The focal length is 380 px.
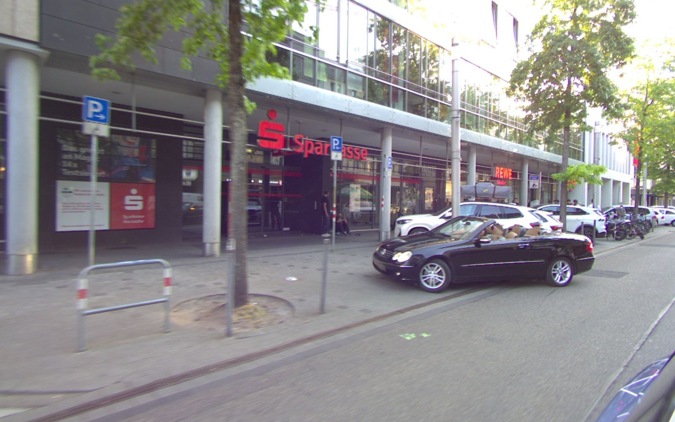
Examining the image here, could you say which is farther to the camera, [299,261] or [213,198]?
[213,198]

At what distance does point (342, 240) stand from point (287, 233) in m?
2.89

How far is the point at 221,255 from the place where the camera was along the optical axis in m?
9.40

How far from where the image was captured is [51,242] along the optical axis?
9.32 meters

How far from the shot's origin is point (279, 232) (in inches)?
613

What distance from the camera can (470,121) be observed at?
17.3 m

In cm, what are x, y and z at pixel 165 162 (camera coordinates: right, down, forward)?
(-514, -141, 1112)

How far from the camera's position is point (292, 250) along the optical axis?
414 inches

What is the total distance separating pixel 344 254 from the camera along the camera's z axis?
1024cm

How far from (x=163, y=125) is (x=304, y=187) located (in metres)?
6.56

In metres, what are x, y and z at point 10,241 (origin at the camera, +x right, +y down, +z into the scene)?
(-5.73, 0.51, 6.51)

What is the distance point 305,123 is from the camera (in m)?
12.8

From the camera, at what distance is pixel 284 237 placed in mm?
13522

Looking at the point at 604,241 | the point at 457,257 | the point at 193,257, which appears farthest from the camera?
the point at 604,241

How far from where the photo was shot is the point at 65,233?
31.2ft

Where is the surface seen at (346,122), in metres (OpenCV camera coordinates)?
(0.29, -2.94, 12.96)

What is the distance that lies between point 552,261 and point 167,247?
9285 mm

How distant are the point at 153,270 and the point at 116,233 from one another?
3.85 metres

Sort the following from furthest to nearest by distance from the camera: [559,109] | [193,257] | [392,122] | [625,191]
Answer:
[625,191] → [559,109] → [392,122] → [193,257]

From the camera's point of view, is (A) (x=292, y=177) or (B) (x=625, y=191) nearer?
(A) (x=292, y=177)

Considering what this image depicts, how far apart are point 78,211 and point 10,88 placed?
396 centimetres

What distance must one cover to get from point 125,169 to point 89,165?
2.90 feet

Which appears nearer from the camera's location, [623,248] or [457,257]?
[457,257]
